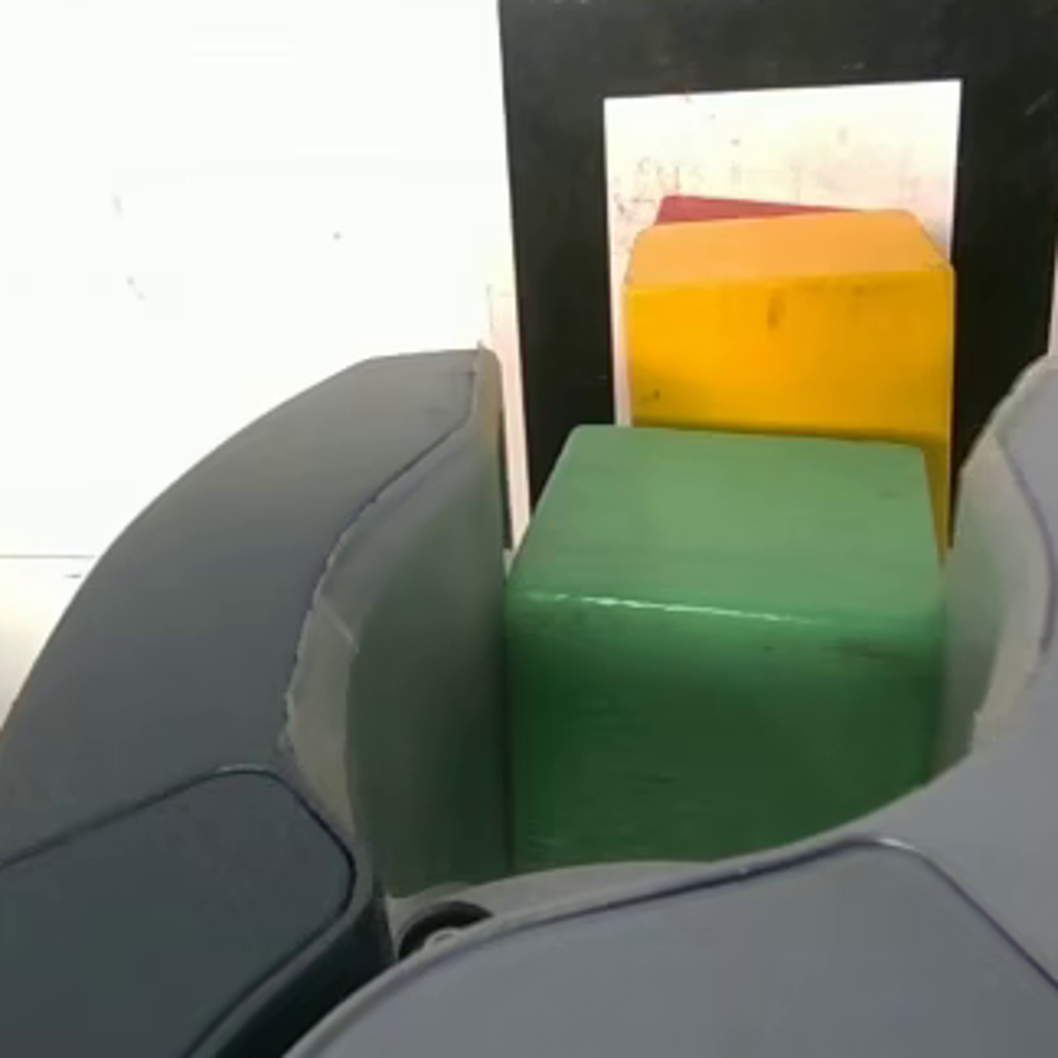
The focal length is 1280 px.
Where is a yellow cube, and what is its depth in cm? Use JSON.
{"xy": [804, 324], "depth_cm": 15.9}
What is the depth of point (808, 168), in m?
0.23
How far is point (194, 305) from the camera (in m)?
0.26
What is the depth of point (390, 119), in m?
0.24
